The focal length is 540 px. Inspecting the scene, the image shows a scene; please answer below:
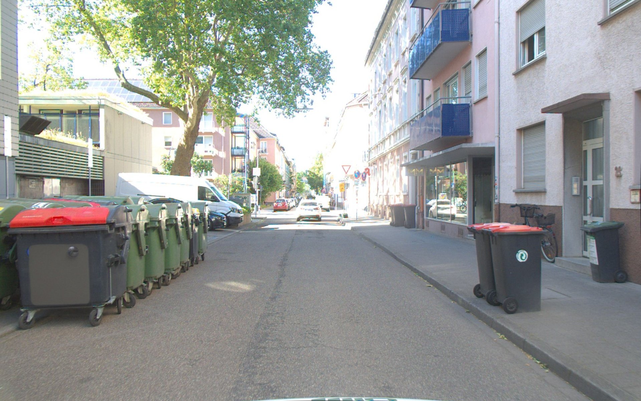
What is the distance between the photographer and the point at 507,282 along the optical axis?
23.2 ft

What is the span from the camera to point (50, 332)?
6.54 metres

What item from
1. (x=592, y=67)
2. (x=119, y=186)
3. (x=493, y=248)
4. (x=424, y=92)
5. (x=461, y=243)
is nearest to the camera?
(x=493, y=248)

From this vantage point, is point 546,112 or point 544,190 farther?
point 544,190

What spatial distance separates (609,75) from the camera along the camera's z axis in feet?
30.1

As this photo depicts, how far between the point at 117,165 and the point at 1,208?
2958cm

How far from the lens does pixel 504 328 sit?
6.43 m

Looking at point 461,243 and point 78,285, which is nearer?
point 78,285

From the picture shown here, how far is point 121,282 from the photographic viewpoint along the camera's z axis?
7.16 meters

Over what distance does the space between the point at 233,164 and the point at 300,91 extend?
124ft

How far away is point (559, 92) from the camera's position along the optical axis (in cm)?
1103

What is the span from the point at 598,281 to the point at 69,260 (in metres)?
7.93

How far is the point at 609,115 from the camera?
911 centimetres

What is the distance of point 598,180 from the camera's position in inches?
394

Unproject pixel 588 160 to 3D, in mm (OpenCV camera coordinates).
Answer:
(5083, -674, 10450)

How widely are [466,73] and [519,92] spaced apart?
16.1ft

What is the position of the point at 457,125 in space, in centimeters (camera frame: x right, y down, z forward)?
(408, -213, 1673)

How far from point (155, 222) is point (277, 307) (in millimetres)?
2644

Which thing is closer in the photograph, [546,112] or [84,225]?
[84,225]

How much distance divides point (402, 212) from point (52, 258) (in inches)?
854

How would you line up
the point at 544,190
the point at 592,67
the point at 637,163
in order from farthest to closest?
1. the point at 544,190
2. the point at 592,67
3. the point at 637,163

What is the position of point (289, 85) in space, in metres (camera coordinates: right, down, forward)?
(-2.33, -6.90, 34.92)

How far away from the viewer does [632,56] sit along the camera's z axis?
337 inches
